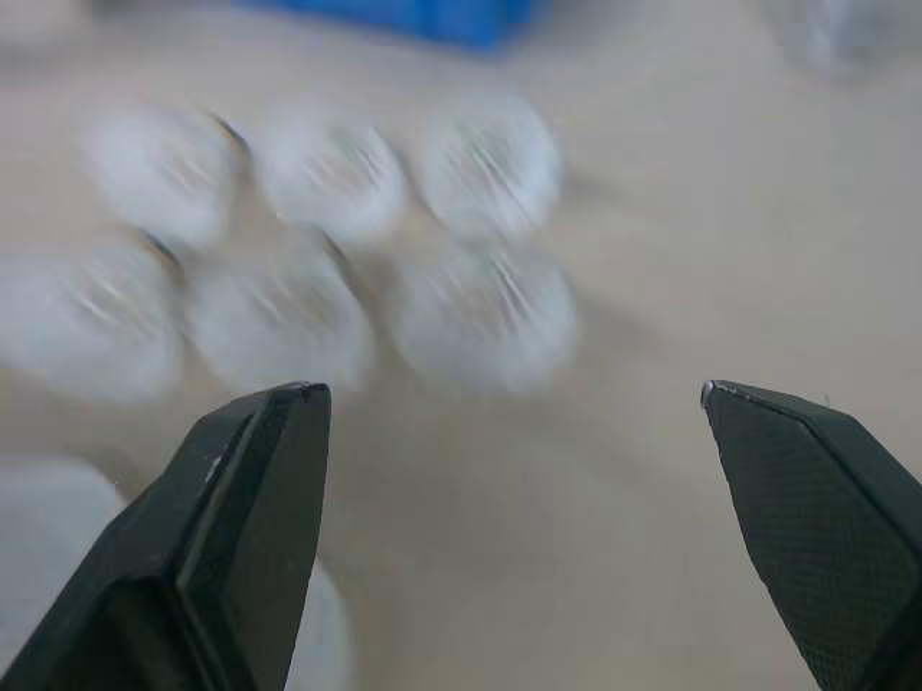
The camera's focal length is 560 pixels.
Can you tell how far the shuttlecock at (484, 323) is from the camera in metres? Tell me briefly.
0.22 meters, roughly.
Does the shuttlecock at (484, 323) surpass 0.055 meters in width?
Yes.
